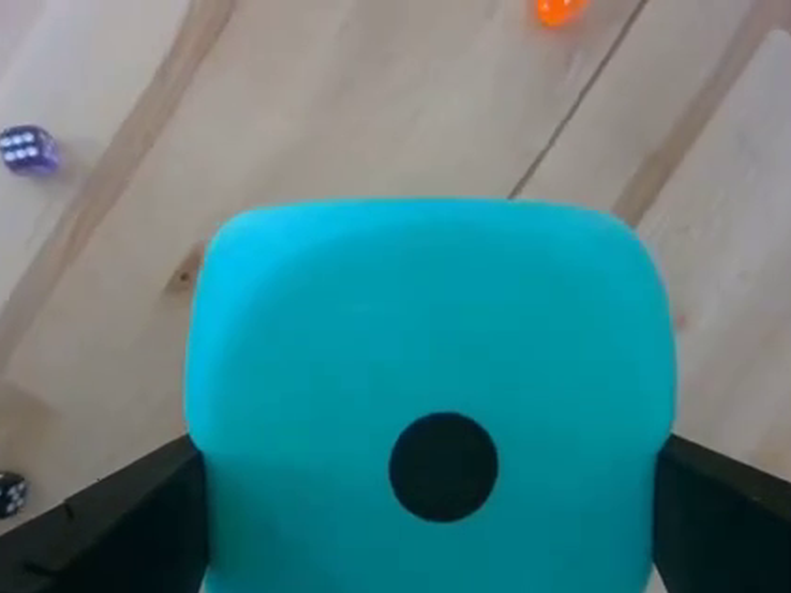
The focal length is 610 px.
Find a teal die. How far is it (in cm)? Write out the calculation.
Location: (430, 359)
Endpoints: (192, 436), (666, 436)
Span in the image = 666 − 192 = 474 px
Real span ≈ 7.4 cm
Distance = focal length × real span / span in the image = 610 × 7.4 / 474 = 9.5 cm
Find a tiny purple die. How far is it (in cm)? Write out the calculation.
Location: (25, 141)
Endpoints: (29, 126), (29, 173)
Span in the image = 173 − 126 = 47 px
Real span ≈ 1.5 cm
Distance = focal length × real span / span in the image = 610 × 1.5 / 47 = 19.5 cm
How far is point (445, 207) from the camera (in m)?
0.09
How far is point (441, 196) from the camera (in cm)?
22.1
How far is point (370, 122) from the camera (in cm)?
21.8
